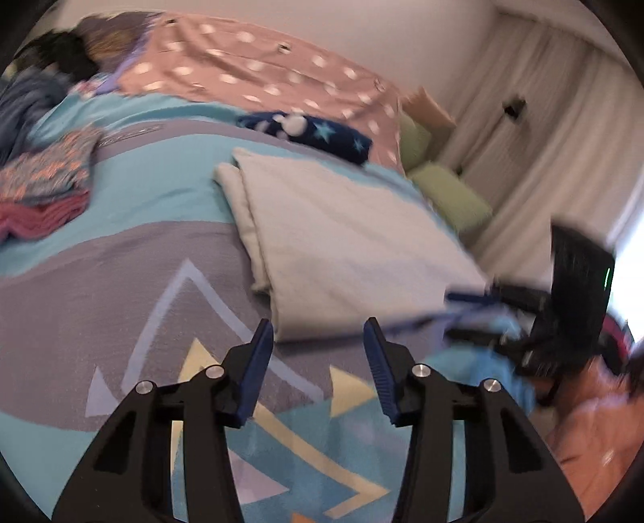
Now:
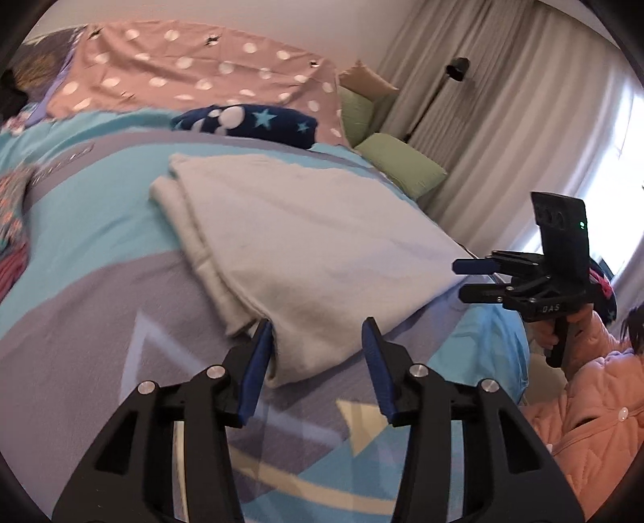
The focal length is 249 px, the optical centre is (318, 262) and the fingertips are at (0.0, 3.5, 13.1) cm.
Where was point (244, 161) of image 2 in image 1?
[300, 166]
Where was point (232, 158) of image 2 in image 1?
[289, 161]
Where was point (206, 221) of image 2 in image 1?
[258, 205]
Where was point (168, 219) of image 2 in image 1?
[226, 197]
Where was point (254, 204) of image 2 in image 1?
[302, 201]
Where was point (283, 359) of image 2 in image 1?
[294, 319]
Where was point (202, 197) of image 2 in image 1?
[258, 187]
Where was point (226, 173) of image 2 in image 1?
[282, 173]
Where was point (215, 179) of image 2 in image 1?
[273, 175]
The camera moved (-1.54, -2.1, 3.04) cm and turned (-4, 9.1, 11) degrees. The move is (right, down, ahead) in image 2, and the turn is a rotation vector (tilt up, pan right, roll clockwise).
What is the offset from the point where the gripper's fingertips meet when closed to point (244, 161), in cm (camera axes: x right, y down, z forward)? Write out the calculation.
Same point in image 1: (300, 166)
Lens distortion: too large to triangulate
Depth ≈ 29.1 cm
Right of the camera ≈ -9.5 cm
Down from the camera ≈ -13.0 cm
From the fingertips = (right, down, depth) - fingertips = (-9.5, -13.0, 29.1) - (0.0, 3.5, 13.1) = (-9.5, -16.5, 16.0) cm
Is that point where the fingertips would close? no
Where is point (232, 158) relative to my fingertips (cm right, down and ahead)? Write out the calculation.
Same point in image 1: (289, 161)
Lens distortion: too large to triangulate
Depth ≈ 28.8 cm
Right of the camera ≈ -11.2 cm
Down from the camera ≈ -13.5 cm
From the fingertips = (right, down, depth) - fingertips = (-11.2, -13.5, 28.8) - (0.0, 3.5, 13.1) = (-11.2, -17.0, 15.7) cm
Is that point where the fingertips would close? no
